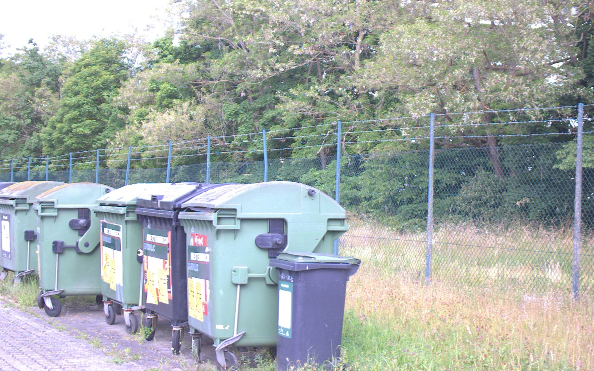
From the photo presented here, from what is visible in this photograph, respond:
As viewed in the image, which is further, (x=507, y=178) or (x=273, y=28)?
(x=273, y=28)

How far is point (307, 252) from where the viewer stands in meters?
8.06

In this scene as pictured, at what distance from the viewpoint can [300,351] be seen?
7584 millimetres

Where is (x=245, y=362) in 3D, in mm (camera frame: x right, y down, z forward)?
(-379, 1285, 8086)

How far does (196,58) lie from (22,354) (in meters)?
53.0

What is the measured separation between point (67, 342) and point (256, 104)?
4027 centimetres

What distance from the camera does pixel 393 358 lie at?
334 inches

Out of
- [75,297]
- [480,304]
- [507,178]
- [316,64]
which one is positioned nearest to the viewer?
[75,297]

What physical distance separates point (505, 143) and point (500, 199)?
98.4 inches

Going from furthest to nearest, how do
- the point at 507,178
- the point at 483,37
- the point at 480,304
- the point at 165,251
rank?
the point at 507,178 > the point at 483,37 > the point at 480,304 > the point at 165,251

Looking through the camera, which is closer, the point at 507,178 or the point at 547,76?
the point at 547,76

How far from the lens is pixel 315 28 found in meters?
44.5

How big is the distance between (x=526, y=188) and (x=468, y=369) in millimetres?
26523

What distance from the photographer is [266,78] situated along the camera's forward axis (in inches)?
2021

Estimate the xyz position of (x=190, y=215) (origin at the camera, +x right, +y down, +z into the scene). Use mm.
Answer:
(-855, 242, 8867)

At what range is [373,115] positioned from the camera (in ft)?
154

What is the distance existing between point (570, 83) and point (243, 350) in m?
22.5

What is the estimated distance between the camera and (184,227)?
9.11 metres

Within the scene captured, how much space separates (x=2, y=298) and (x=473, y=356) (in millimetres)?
7085

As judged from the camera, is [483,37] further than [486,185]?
No

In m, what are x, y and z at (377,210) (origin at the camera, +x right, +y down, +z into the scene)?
(3.31, 1.03, 45.06)

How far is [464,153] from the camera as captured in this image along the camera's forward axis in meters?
39.2

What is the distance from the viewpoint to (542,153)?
3284 cm
